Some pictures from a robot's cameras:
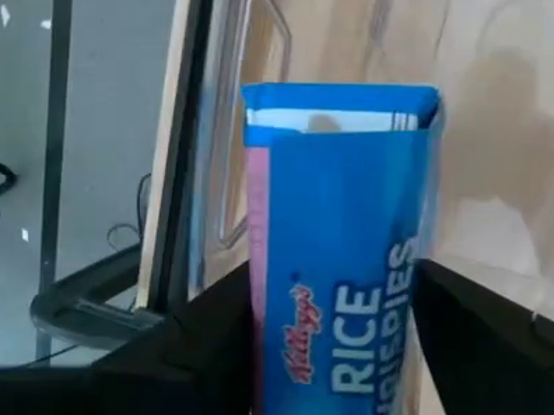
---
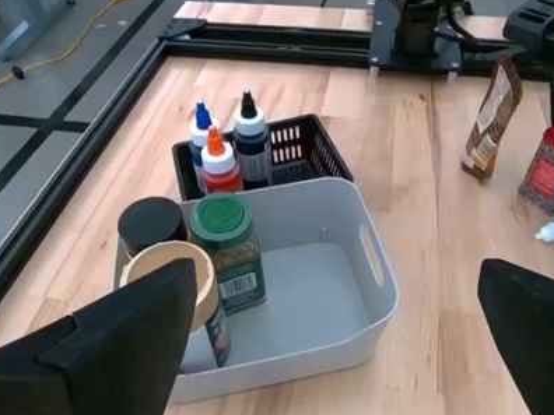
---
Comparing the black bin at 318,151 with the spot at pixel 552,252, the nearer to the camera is the spot at pixel 552,252.
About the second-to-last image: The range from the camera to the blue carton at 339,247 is 7.0 centimeters.
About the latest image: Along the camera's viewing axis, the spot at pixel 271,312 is 38.9 centimeters out.
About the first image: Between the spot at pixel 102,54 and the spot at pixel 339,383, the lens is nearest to the spot at pixel 339,383.
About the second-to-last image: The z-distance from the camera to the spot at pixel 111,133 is 133.1 centimeters.
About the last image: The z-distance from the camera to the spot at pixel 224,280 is 34.6 centimeters.
